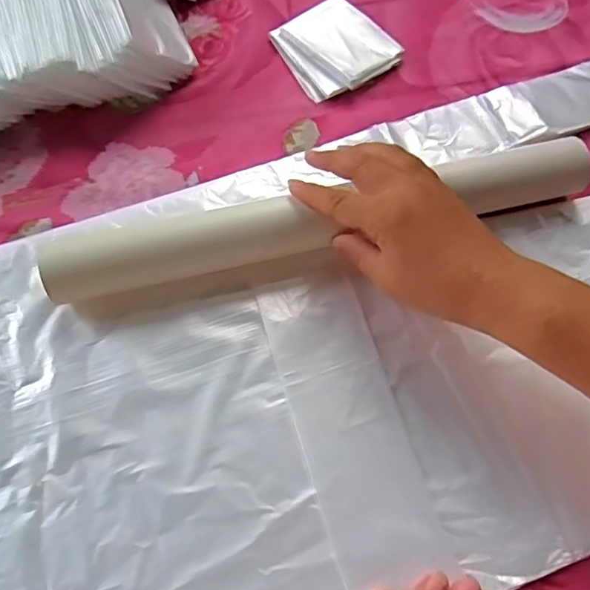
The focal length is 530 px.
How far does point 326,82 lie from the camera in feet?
1.371

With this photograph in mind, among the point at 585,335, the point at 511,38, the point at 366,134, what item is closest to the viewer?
the point at 585,335

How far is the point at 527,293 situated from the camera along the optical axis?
26.6 cm

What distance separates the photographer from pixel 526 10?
0.459 meters

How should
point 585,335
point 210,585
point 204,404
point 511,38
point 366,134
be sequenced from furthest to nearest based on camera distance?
point 511,38 > point 366,134 > point 204,404 > point 210,585 > point 585,335

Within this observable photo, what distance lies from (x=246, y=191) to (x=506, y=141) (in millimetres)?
196

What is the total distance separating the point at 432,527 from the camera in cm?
29.9

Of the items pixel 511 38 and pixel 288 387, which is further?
pixel 511 38

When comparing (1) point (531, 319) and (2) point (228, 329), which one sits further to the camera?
(2) point (228, 329)

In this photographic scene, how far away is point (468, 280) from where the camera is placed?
0.277 metres

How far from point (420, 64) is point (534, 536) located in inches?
13.87

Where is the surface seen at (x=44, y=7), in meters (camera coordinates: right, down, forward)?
(-0.182, -0.209, 0.384)

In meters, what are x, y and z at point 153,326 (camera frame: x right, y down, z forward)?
(-0.091, 0.020, 0.342)

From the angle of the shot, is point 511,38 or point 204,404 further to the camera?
point 511,38

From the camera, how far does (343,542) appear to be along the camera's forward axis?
0.970 feet

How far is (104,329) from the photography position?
1.114 feet

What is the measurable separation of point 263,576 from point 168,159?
285 millimetres

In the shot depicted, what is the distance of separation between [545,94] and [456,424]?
10.54 inches

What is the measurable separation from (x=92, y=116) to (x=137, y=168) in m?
0.064

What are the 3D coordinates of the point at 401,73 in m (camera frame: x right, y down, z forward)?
(0.087, -0.179, 0.429)

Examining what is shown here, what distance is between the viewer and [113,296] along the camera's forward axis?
335 millimetres

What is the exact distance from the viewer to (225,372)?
33.2 centimetres

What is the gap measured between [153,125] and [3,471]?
0.261 meters
